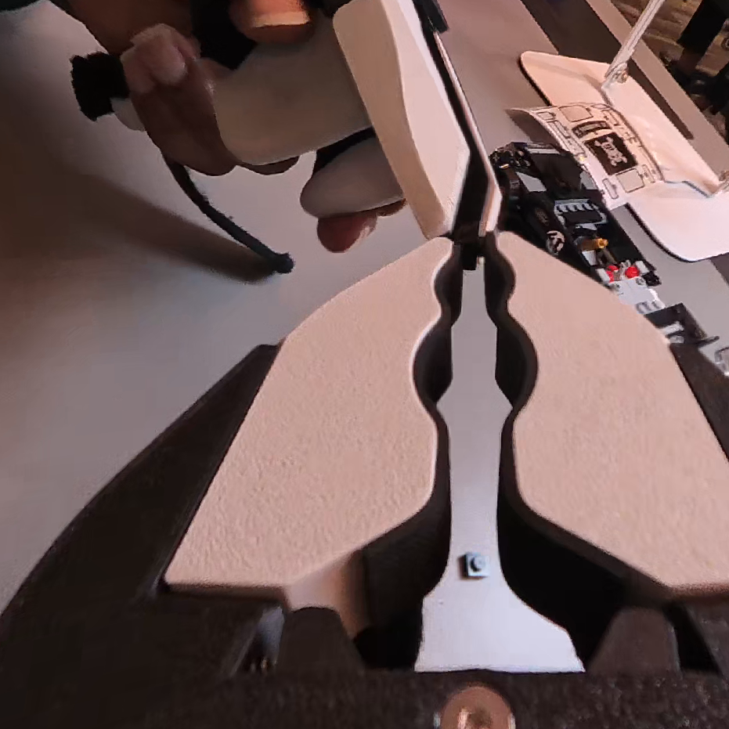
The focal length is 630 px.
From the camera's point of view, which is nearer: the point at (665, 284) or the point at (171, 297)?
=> The point at (171, 297)
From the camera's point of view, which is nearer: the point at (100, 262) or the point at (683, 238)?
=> The point at (100, 262)
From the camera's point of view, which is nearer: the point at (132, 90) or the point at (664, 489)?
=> The point at (664, 489)
